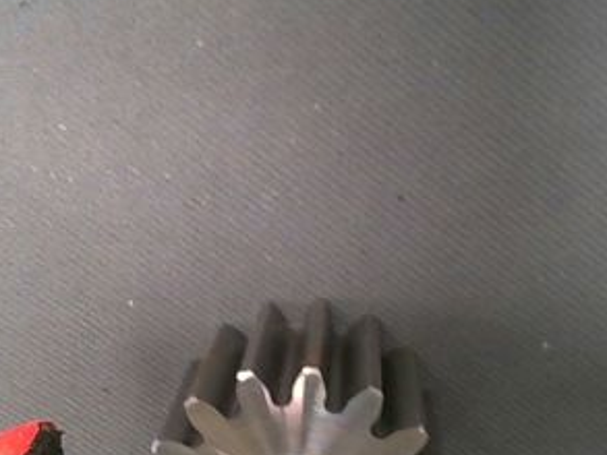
distance camera to pixel column 40, row 238 (mm) = 122
camera depth of pixel column 36, row 73 (mm) = 114
pixel column 554, row 228 depth estimate (mm) = 117
pixel column 603, row 7 camera range (mm) = 107
measured depth of pixel column 40, row 232 (mm) = 121
pixel column 593, row 389 depth from viewpoint (mm) = 124
measured depth of pixel column 328, row 232 (mm) = 119
